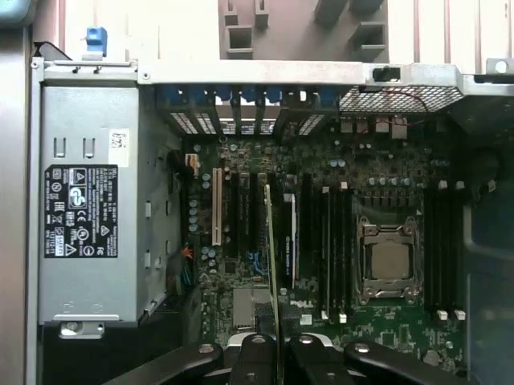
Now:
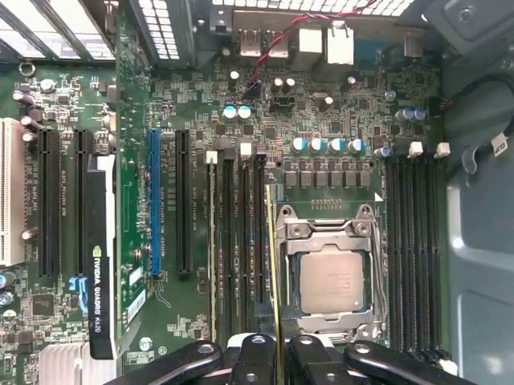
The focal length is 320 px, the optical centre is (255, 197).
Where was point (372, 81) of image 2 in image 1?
[417, 142]
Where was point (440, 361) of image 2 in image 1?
[455, 311]
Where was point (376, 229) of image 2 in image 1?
[417, 231]
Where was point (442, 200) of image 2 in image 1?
[459, 215]
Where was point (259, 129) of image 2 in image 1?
[348, 172]
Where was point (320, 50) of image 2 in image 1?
[388, 131]
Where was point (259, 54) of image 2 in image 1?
[351, 131]
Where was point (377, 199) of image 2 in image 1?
[418, 213]
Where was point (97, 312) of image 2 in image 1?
[287, 266]
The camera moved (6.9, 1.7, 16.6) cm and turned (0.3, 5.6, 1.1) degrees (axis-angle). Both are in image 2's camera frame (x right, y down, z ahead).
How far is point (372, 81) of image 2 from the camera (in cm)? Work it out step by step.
In image 1: (417, 142)
Lens distortion: small
Corrected for the turn = (417, 142) rotated by (-0.3, -5.6, -1.1) degrees = (378, 143)
Parallax in y = 143 − 81 = 62 px
Pixels from centre = 143 − 197 = -54 px
Depth = (focal length × move down − pixels from centre × move ahead) ÷ parallax = (320 × 1.7 − (-54) × 16.6) ÷ 62 = (544 − (-896.4)) ÷ 62 = 1440.4 ÷ 62 = 23.2 cm
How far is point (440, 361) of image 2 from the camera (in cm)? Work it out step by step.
In image 1: (455, 311)
Lens distortion: small
Corrected for the turn = (455, 311) rotated by (-0.3, -5.6, -1.1) degrees = (416, 303)
Parallax in y = 303 − 361 = -58 px
Pixels from centre = 303 − 197 = 106 px
Depth = (focal length × move down − pixels from centre × move ahead) ÷ parallax = (320 × 1.7 − 106 × 16.6) ÷ (-58) = (544 − 1759.6) ÷ (-58) = -1215.6 ÷ (-58) = 21.0 cm
